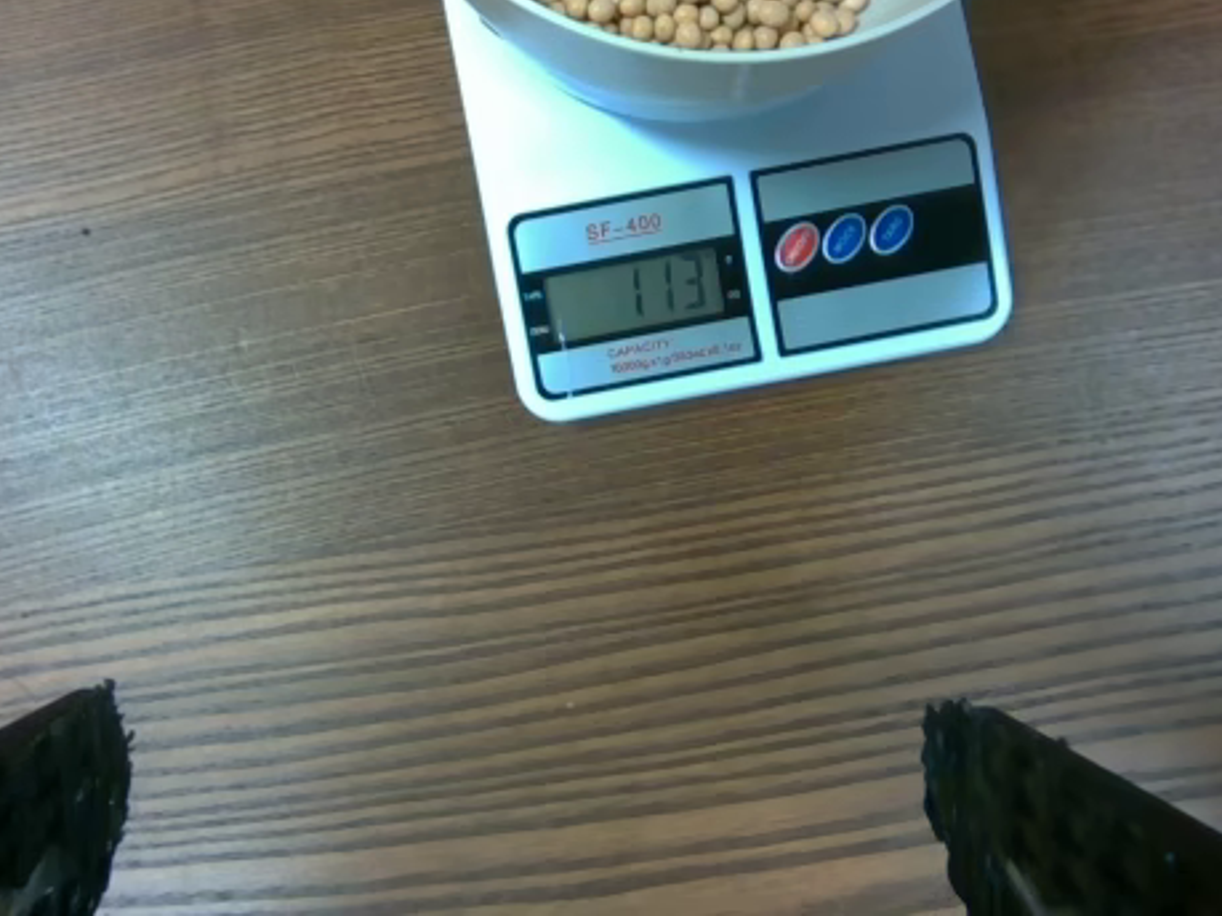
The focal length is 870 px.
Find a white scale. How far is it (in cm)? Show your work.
Location: (768, 248)
Edges: (484, 204), (984, 111)
Size in the image = √((984 - 484)² + (204 - 111)²) = 509 px
Physical size ≈ 15.1 cm
Depth = focal length · physical size / size in the image = 870 · 15.1 / 509 = 25.8 cm
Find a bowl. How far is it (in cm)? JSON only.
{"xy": [656, 81], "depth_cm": 19.1}
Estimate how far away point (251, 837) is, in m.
0.271
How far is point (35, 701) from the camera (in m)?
0.274
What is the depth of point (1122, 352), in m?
0.274
